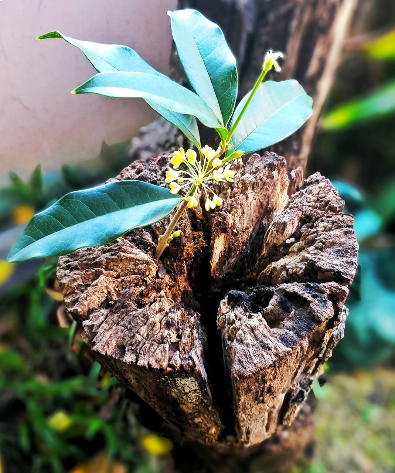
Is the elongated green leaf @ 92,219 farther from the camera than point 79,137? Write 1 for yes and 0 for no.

0

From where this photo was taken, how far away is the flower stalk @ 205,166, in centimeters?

22.9 cm.

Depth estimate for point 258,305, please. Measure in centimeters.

22.2 cm.

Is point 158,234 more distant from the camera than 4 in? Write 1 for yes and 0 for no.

1

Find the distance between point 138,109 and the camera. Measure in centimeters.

26.3 cm.

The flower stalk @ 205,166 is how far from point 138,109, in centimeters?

5.9 cm.

